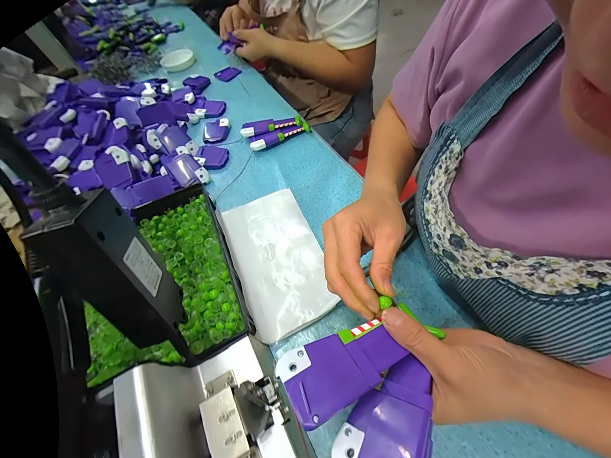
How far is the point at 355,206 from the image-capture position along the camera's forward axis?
24.3cm

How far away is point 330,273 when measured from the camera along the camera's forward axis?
0.738 ft

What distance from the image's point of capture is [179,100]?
23.51 inches

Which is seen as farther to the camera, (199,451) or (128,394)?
(199,451)

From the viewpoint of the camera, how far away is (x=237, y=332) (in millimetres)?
272

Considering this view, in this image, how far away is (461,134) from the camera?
0.22m

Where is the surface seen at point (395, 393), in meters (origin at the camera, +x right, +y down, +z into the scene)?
(0.064, 0.117, 0.182)

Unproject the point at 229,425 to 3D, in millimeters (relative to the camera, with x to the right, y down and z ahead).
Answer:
(-55, 142, 185)

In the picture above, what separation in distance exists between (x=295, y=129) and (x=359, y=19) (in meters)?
0.35

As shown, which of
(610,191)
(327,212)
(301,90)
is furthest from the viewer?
(301,90)

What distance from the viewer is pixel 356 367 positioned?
0.619 ft

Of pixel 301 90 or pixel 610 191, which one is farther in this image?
pixel 301 90

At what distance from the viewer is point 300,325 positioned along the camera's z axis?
0.31 meters

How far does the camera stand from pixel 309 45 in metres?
0.68

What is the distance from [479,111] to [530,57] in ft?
0.13

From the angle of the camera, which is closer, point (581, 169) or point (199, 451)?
point (581, 169)

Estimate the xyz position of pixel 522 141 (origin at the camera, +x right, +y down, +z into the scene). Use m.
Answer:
(0.150, -0.061, 0.178)

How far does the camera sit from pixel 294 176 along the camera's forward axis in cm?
45.2

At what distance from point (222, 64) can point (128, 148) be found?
397 millimetres

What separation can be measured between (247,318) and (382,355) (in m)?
0.15

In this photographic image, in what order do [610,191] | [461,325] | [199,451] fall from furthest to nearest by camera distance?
[461,325] → [199,451] → [610,191]

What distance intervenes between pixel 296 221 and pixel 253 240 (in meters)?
0.07

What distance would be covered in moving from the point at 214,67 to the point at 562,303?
0.84m
